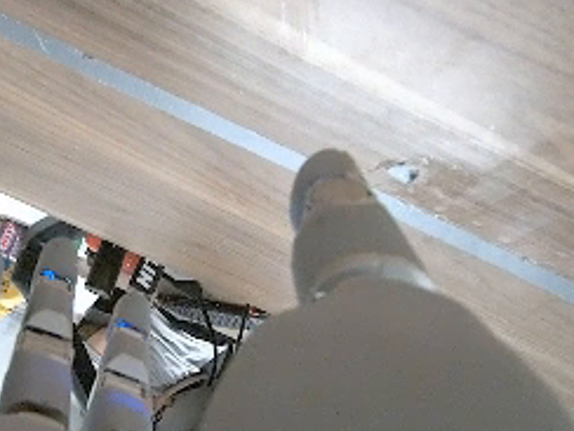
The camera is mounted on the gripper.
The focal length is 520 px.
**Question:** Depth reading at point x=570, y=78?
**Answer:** Estimated at 25.9 cm.

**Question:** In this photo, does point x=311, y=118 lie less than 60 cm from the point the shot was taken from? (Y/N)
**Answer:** Y

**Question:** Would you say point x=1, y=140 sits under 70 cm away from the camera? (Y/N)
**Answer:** Y

